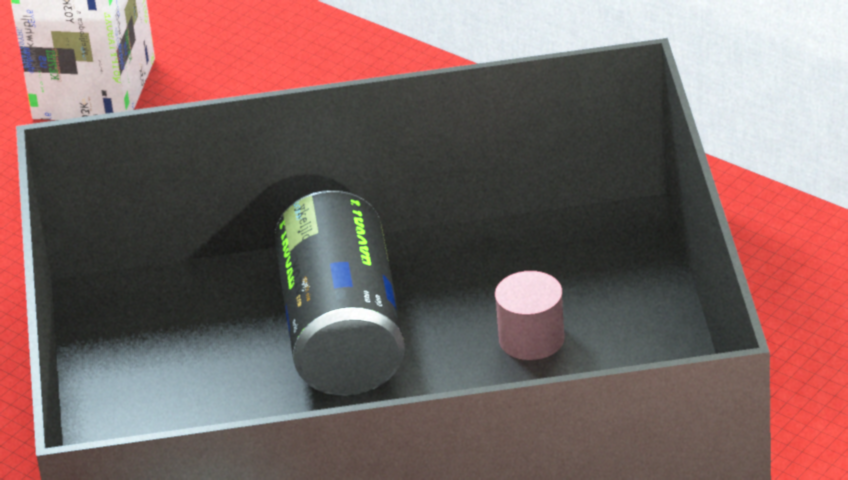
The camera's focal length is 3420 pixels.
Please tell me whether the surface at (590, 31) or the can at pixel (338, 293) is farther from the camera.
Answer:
the surface at (590, 31)
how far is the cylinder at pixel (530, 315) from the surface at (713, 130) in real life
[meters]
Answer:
0.72 m
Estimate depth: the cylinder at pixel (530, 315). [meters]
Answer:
2.02 m
